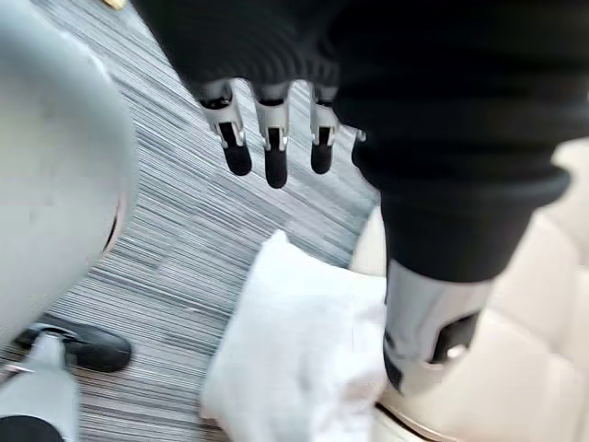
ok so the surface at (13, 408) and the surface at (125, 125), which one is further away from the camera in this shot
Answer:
surface at (13, 408)
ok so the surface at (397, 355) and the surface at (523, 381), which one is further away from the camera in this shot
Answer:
surface at (523, 381)
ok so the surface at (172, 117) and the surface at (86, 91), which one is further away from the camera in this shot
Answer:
surface at (172, 117)
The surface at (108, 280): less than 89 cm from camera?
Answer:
Yes.
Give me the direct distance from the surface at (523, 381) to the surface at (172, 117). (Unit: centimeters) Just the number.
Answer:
79.2
